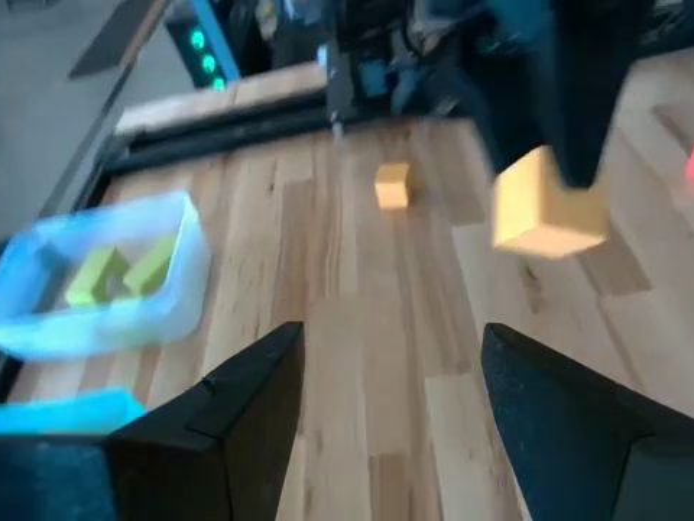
Operator: Report the depth value at the spot at pixel 346,61. Measure in cm. Roughly is fine.
Robot: 61 cm.
Operator: Could you estimate how far the spot at pixel 532,391 is from the camera? Measure in cm. Roughly is fine.
Robot: 8 cm.
Operator: Need depth of the spot at pixel 284,300 from the camera. Measure in cm. Roughly is fine.
Robot: 42 cm.
Operator: Is it the spot at pixel 44,212 or the spot at pixel 87,94 that's closer to the camera?
Robot: The spot at pixel 44,212.
Operator: The spot at pixel 527,180 closer than the spot at pixel 311,73? True or false?
Robot: True.
Operator: The spot at pixel 311,73 from the spot at pixel 284,300, distance? Measure in cm. Roughly is fine.
Robot: 40 cm.
